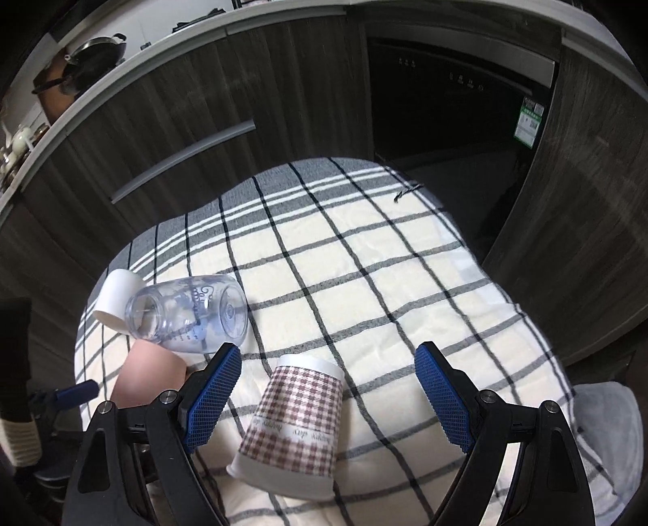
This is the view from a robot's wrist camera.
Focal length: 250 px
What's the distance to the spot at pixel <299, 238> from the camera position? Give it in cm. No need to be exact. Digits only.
28

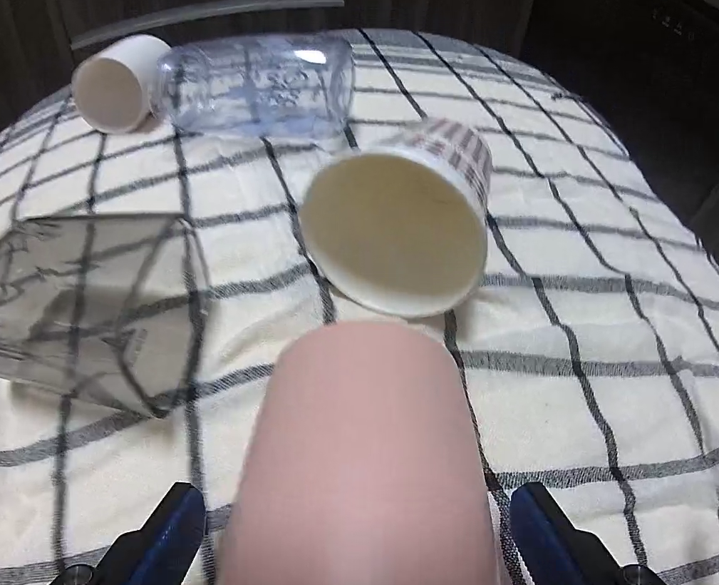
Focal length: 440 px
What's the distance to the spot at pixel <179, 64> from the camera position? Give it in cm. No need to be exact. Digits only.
24

